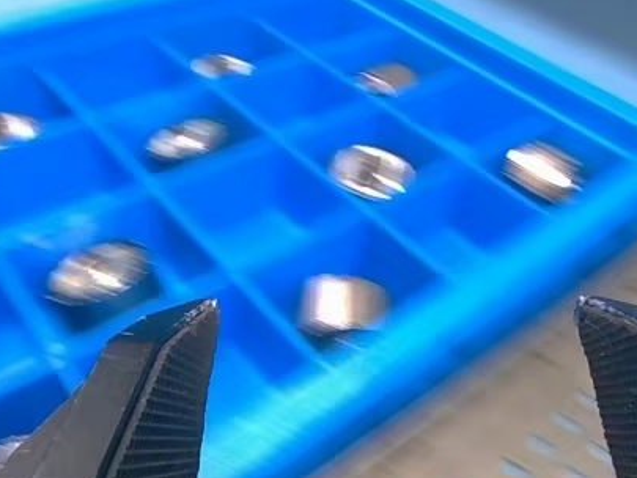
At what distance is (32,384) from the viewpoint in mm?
179

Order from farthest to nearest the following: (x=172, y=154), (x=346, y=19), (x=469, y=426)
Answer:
1. (x=346, y=19)
2. (x=172, y=154)
3. (x=469, y=426)

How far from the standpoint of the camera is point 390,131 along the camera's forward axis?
0.29 m

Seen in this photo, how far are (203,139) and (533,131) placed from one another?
0.15m

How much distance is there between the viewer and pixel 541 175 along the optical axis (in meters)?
0.27

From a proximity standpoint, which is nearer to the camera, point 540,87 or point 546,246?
point 546,246

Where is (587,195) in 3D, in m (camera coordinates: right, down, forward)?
(0.104, -0.017, 0.237)

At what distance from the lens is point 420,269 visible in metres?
0.22

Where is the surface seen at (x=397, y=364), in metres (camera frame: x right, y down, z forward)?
(0.023, 0.036, 0.181)

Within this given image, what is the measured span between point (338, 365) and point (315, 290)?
0.06 m

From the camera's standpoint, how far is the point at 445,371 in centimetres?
21.9

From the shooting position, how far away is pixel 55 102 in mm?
300

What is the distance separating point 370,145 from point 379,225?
2.94 inches

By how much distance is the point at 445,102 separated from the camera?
1.034ft

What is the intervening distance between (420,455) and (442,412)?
18 mm

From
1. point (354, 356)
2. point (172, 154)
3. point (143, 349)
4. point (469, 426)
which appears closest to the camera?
point (143, 349)

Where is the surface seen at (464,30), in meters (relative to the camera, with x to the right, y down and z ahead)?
(0.075, -0.107, 0.320)

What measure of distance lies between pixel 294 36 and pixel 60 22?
0.452ft

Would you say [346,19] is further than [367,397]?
Yes

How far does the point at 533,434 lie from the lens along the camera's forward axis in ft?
0.71

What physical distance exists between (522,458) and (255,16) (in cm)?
27.3

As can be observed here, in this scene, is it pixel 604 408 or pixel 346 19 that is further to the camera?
pixel 346 19

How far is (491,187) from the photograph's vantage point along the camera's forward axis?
0.26 m
